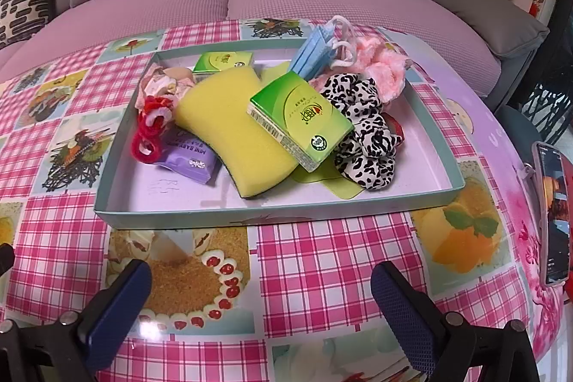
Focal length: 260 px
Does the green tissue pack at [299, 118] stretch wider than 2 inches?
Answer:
Yes
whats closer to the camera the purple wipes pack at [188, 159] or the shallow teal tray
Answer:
It looks like the shallow teal tray is nearer.
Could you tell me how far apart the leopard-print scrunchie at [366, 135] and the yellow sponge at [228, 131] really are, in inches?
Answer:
It's about 3.9 inches.
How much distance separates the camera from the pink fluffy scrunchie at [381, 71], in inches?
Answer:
It's roughly 7.7 inches from the lens.
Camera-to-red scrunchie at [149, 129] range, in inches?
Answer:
About 7.4 inches.
